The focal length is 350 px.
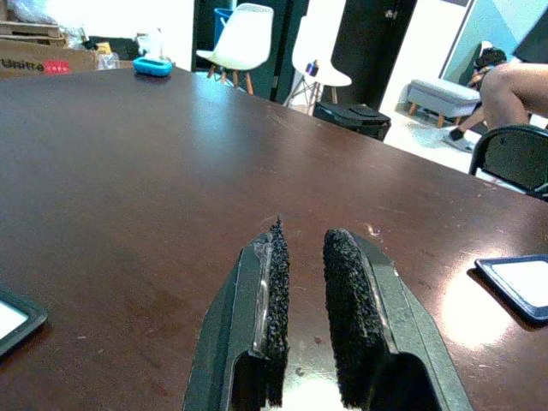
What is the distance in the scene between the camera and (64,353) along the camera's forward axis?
0.18m

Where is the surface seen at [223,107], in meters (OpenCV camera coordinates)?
(-0.090, -0.165, 0.611)

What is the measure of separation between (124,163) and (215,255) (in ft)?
0.58

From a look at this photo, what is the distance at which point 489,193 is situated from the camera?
48.2 cm

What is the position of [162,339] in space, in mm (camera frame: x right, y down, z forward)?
(-66, 81, 202)

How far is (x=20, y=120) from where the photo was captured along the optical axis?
427 mm

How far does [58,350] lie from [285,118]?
1.638 ft

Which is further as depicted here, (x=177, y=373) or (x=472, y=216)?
(x=472, y=216)

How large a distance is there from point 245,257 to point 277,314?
0.02 meters

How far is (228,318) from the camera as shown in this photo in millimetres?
74

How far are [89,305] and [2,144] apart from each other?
26.8 cm

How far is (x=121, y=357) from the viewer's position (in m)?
0.19

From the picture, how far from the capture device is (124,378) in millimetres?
178

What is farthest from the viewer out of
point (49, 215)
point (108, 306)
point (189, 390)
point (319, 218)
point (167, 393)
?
point (319, 218)

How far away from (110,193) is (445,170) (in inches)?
18.18

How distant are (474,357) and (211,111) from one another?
1.611 feet

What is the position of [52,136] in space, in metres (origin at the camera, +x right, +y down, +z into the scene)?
(-0.261, -0.076, 0.406)

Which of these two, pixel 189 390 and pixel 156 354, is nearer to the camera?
pixel 189 390

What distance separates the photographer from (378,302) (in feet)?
0.24

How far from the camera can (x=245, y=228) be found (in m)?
0.32

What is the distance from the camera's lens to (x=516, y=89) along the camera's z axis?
1026mm

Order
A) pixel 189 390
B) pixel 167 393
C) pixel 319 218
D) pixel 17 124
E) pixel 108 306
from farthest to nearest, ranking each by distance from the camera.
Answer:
pixel 17 124 → pixel 319 218 → pixel 108 306 → pixel 167 393 → pixel 189 390

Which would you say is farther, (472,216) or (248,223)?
(472,216)
